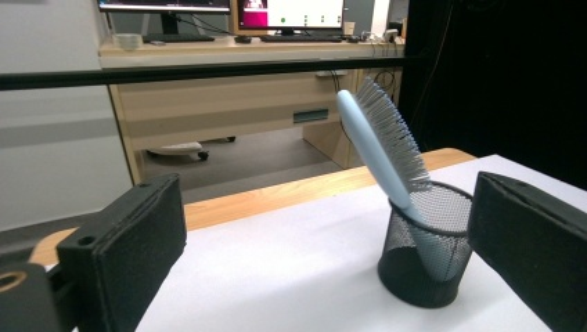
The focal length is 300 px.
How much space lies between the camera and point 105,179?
4.180ft

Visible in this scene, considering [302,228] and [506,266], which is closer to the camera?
[506,266]

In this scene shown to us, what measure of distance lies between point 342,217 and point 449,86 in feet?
4.208

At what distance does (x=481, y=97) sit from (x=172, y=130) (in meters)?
1.462

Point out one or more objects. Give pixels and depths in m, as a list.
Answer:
- cup [424, 249]: 0.264 m
- hairbrush [380, 147]: 0.225 m

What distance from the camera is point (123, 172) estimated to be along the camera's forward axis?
129.4 cm

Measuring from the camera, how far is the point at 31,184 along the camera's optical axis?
1.167 metres

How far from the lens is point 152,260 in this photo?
0.073m

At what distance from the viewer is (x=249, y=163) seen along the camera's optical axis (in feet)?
6.256

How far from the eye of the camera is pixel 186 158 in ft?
6.382

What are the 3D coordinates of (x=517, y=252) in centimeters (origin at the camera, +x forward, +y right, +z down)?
(7.5, 5.7, 2.2)

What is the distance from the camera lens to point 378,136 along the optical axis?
0.228 meters

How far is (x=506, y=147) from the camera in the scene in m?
1.358

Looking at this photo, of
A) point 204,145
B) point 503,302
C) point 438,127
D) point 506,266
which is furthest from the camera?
point 204,145

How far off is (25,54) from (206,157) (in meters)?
1.037

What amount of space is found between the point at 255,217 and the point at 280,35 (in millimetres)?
1498

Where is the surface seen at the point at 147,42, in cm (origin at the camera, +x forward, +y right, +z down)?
(129.8, -63.4, -53.8)

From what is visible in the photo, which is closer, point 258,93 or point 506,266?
point 506,266
